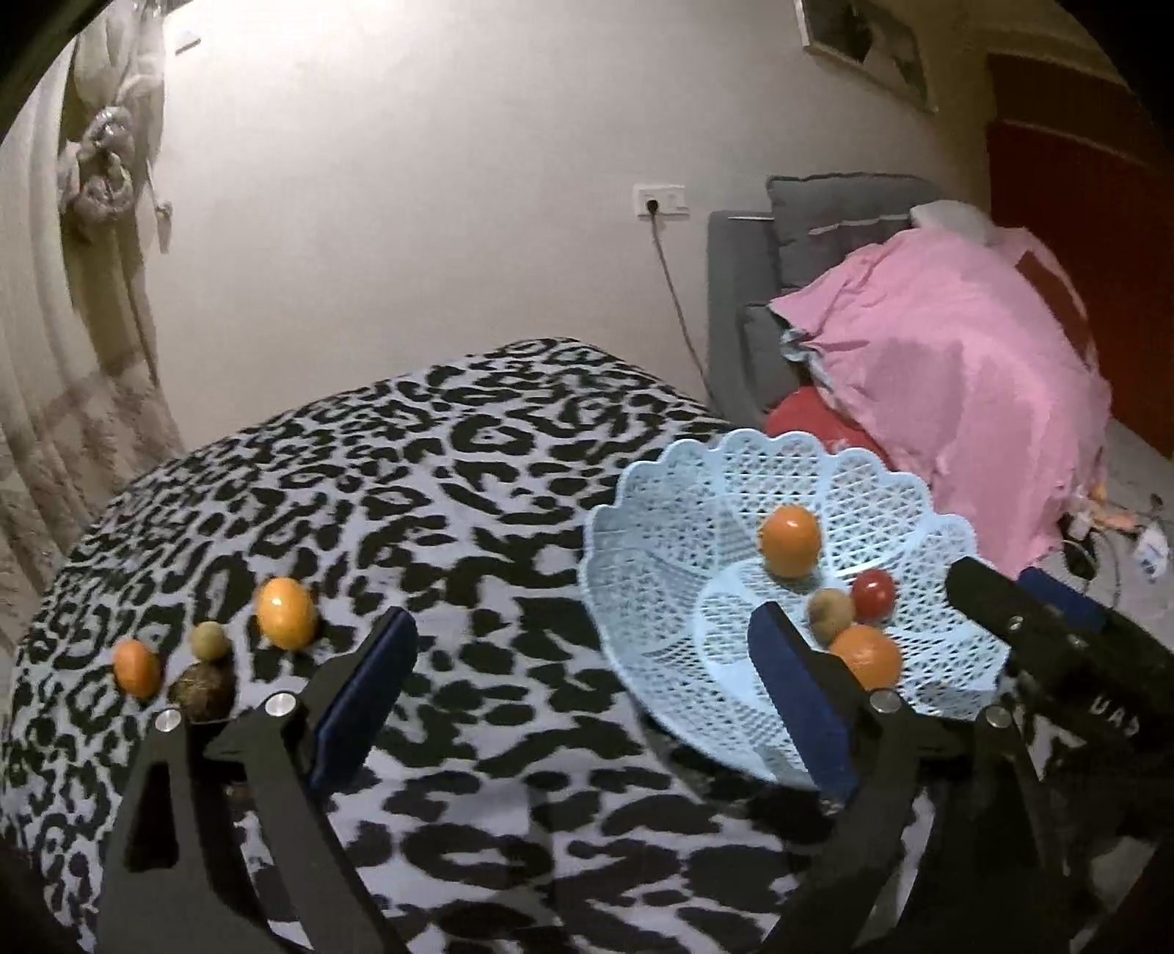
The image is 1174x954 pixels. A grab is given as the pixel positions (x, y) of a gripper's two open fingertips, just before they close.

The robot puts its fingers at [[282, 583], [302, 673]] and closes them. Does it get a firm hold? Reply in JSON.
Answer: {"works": true}

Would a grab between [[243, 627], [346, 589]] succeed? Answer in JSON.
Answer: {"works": true}

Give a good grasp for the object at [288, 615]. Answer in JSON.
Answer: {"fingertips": [[258, 652], [328, 592]]}

